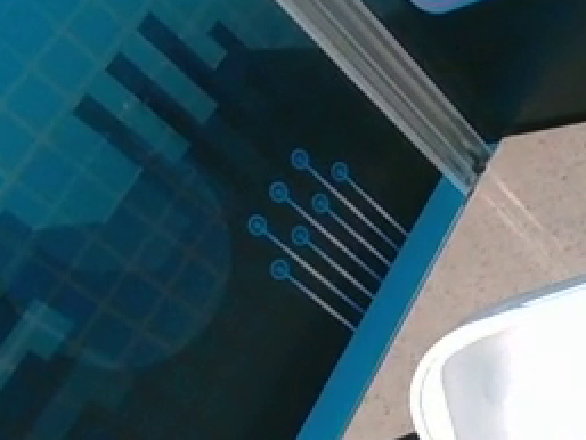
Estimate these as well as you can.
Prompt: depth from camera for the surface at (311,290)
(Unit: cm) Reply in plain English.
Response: Maybe 81.6 centimetres.

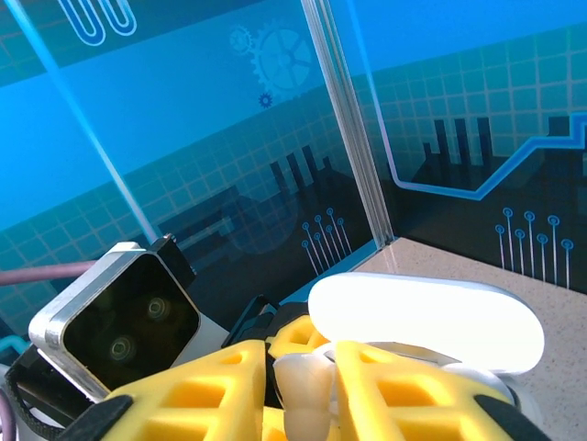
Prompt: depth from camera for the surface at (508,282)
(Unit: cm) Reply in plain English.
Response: Maybe 64.7 centimetres.

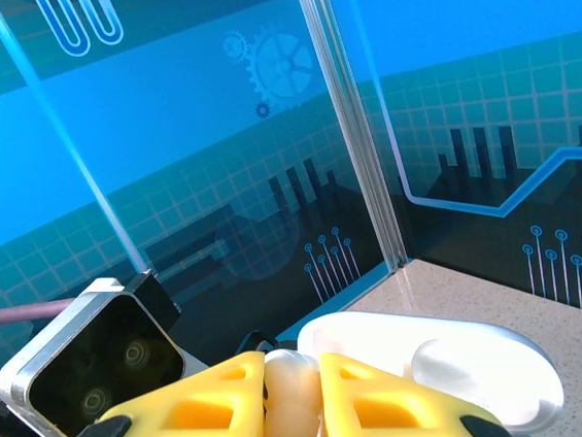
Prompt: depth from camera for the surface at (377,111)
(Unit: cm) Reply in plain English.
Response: Maybe 80.3 centimetres.

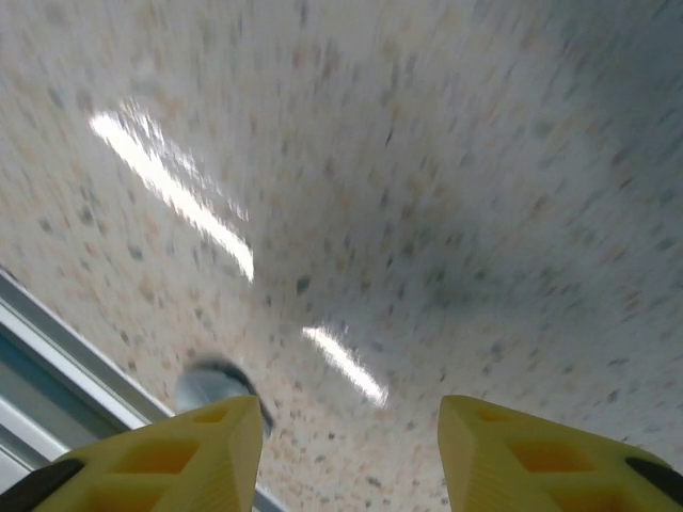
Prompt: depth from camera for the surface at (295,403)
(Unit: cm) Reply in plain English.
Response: Maybe 12.9 centimetres.

